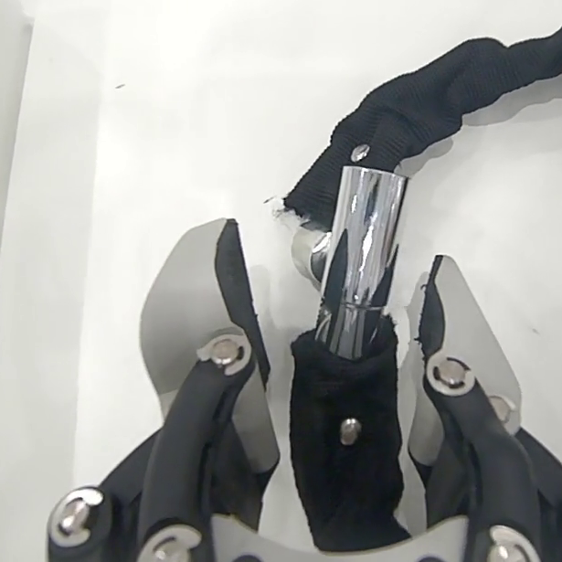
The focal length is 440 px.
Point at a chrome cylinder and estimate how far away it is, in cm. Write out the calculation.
Location: (360, 260)
Endpoints: (342, 357), (377, 170)
Apparent size = √((377 - 342)² + (357 - 170)²) = 190 px
Actual size ≈ 4.8 cm
Depth = focal length × actual size / apparent size = 440 × 4.8 / 190 = 11.1 cm
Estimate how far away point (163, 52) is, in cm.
16.6
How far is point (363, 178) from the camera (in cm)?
11.3
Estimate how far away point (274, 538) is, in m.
0.12
